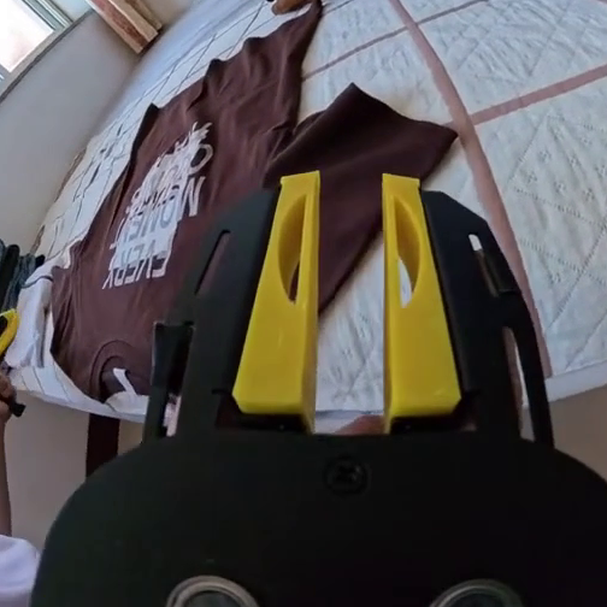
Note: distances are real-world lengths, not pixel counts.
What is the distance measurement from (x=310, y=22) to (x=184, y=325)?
1.571ft

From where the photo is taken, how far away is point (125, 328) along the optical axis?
1.116 feet

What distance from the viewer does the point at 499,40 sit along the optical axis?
169mm

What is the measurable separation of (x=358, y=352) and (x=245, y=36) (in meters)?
0.658

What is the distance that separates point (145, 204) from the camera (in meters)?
0.411

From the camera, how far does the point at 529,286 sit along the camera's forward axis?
0.458ft

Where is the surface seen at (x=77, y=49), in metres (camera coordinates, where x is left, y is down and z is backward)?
(1.202, -1.145, -1.175)

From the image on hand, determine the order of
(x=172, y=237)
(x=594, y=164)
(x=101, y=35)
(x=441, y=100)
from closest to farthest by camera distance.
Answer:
1. (x=594, y=164)
2. (x=441, y=100)
3. (x=172, y=237)
4. (x=101, y=35)

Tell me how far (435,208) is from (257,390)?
0.070 meters

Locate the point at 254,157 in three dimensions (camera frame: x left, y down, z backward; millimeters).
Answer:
(48, -131, -290)

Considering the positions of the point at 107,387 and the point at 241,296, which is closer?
the point at 241,296

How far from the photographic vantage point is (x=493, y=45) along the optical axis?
0.563ft

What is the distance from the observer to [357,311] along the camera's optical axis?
195mm

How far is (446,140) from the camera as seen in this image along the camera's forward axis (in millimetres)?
174

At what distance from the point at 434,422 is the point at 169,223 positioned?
1.135ft

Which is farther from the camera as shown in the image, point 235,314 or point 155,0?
point 155,0

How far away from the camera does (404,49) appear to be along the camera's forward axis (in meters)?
0.230

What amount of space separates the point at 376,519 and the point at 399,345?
36mm

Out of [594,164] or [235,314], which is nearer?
[235,314]

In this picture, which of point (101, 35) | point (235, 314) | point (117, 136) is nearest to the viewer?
point (235, 314)

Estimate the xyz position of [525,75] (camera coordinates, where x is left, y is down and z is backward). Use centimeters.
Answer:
(-14.0, -14.0, -14.9)

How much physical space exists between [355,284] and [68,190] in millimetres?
1164

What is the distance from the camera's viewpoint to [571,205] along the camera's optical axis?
0.409 feet
